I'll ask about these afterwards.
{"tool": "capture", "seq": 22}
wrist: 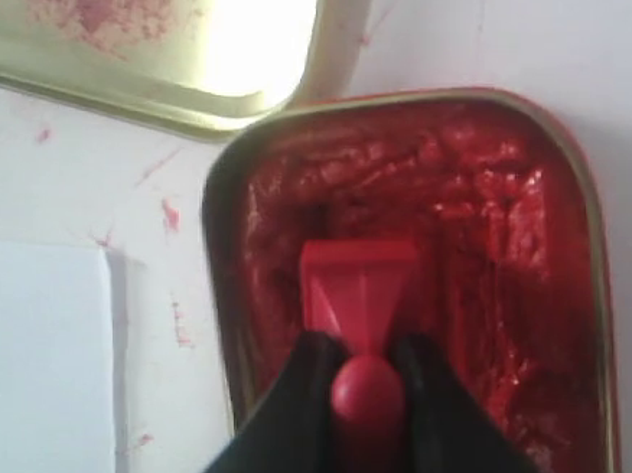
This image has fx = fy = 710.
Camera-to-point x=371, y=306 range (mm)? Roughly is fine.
Approximately 112 millimetres.
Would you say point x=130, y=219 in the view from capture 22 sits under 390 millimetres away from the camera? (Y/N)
Y.
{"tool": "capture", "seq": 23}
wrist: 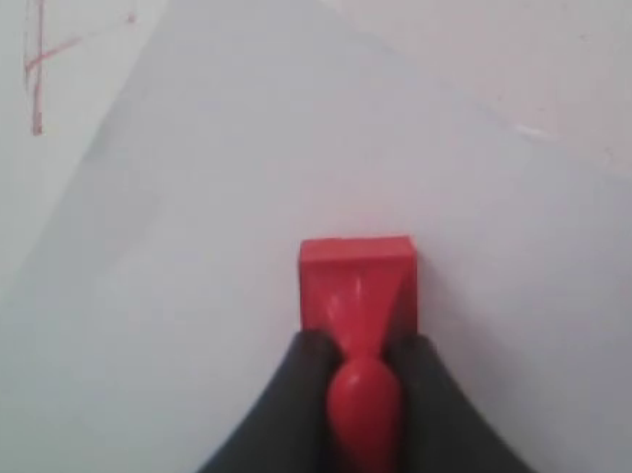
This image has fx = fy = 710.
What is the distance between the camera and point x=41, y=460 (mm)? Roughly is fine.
Approximately 187 millimetres.
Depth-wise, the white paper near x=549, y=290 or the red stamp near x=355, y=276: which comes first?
The red stamp.
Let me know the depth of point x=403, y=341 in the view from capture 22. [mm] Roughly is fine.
Approximately 114 millimetres.
